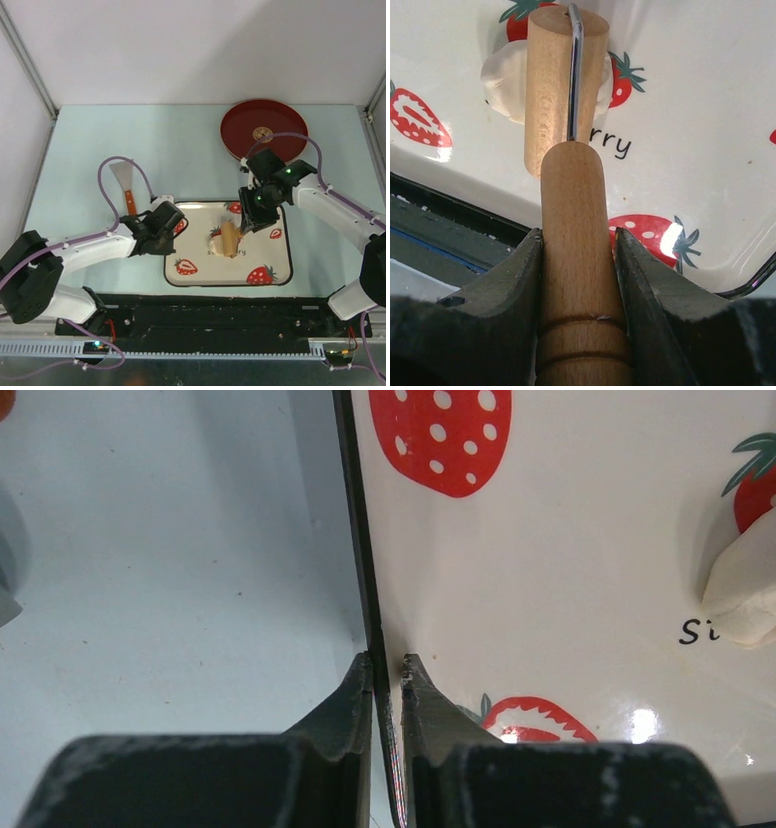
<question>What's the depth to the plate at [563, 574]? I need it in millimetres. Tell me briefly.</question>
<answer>Close to 151 millimeters.</answer>
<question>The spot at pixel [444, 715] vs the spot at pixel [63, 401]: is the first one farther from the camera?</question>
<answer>no</answer>
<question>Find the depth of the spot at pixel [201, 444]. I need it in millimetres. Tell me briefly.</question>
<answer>129 millimeters or so.</answer>
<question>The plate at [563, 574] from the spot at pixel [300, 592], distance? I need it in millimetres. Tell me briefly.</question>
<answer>approx 96 millimeters</answer>
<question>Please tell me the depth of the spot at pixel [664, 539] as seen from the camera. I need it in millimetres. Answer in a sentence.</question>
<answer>Its depth is about 148 millimeters.</answer>
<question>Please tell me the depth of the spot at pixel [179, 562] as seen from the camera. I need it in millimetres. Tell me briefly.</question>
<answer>Close to 142 millimeters.</answer>
